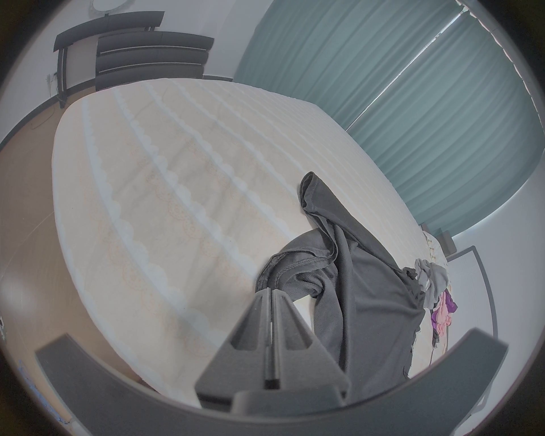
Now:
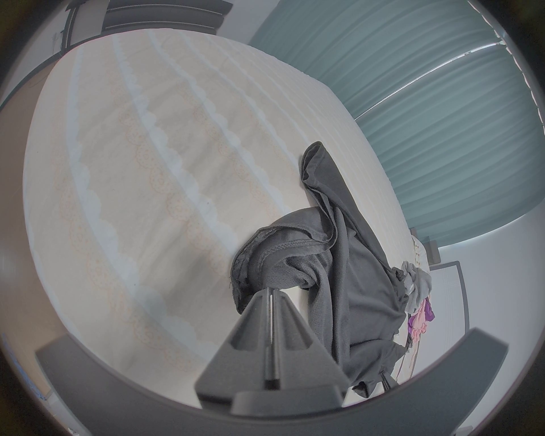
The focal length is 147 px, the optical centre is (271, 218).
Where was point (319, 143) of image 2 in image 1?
[312, 173]
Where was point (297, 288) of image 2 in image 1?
[308, 297]
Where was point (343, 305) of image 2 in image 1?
[350, 310]
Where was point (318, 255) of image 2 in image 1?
[323, 269]
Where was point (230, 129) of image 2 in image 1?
[236, 176]
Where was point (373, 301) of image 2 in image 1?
[385, 303]
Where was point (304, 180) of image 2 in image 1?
[304, 208]
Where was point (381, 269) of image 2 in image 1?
[390, 271]
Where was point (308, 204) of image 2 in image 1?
[310, 227]
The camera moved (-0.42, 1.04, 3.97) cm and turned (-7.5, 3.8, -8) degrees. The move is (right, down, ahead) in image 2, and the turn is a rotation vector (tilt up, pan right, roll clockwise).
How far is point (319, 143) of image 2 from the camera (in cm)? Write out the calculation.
Same point in image 1: (312, 173)
Lens distortion: too large to triangulate
Depth by eye: about 19.2 cm
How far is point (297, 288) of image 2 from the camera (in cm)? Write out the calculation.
Same point in image 1: (308, 297)
Lens distortion: too large to triangulate
Depth by eye: about 14.5 cm
